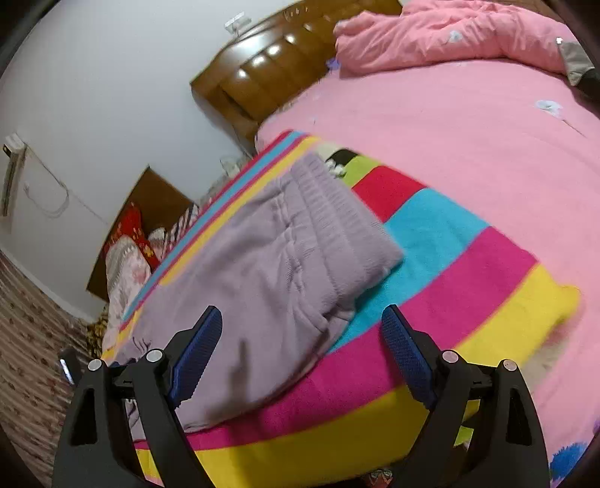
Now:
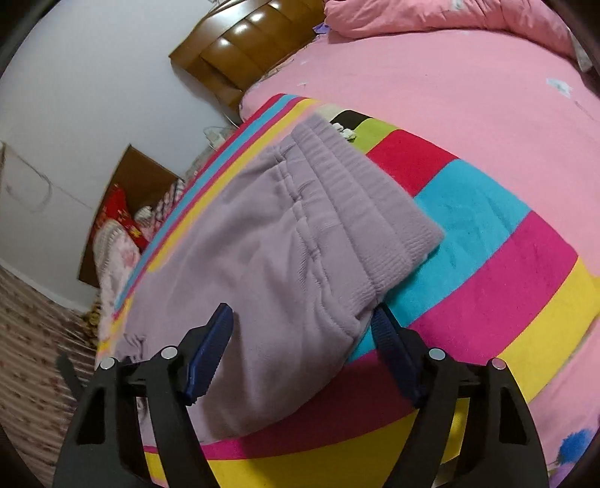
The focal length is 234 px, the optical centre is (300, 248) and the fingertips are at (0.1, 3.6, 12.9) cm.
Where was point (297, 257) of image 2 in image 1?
[284, 271]
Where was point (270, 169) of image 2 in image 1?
[271, 200]
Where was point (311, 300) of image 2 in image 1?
[291, 302]
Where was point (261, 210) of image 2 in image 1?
[261, 234]
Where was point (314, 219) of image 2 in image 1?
[299, 242]
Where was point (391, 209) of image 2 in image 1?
[355, 234]
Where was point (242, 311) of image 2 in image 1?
[238, 314]
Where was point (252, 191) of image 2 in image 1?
[255, 218]
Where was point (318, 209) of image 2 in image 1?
[303, 234]
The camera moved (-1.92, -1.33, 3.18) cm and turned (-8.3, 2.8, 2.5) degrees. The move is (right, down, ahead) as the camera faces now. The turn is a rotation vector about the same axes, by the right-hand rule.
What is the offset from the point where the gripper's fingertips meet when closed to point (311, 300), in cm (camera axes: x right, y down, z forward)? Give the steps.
Match in image 1: (291, 302)
Lens distortion: small
Corrected for the turn = (291, 302) rotated by (8.3, -2.8, -2.5) degrees = (281, 268)
Disparity in y = 268 − 300 = -32 px
Pixels from centre = 268 − 248 = 20 px
Depth = (focal length × move down − pixels from centre × move ahead) / disparity = (234 × (-1.33) − 20 × 3.18) / (-32) = (-311.22 − 63.6) / (-32) = -374.82 / (-32) = 11.7 cm
Right of the camera = (x − centre x) × depth / focal length = (311 − 300) × 11.7 / 234 = 0.5 cm
Down from the camera = (y − centre y) × depth / focal length = (300 − 248) × 11.7 / 234 = 2.6 cm
Offset = (right, down, depth) − fingertips = (0.5, 2.6, 11.7) − (0.1, 3.6, 12.9) = (0.4, -1.0, -1.2) cm
Between the fingers? maybe
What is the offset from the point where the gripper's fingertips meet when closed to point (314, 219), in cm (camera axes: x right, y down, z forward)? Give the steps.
Match in image 1: (299, 242)
Lens distortion: small
Corrected for the turn = (299, 242) rotated by (8.3, -2.8, -2.5) degrees = (286, 208)
Disparity in x = 286 − 314 = -28 px
Pixels from centre = 286 − 300 = -14 px
Depth = (focal length × move right − pixels from centre × move ahead) / disparity = (234 × (-1.92) − (-14) × 3.18) / (-28) = (-449.28 − (-44.52)) / (-28) = -404.76 / (-28) = 14.5 cm
Right of the camera = (x − centre x) × depth / focal length = (314 − 300) × 14.5 / 234 = 0.9 cm
Down from the camera = (y − centre y) × depth / focal length = (219 − 248) × 14.5 / 234 = -1.8 cm
Offset = (right, down, depth) − fingertips = (0.9, -1.8, 14.5) − (0.1, 3.6, 12.9) = (0.8, -5.4, 1.6) cm
Between the fingers? no
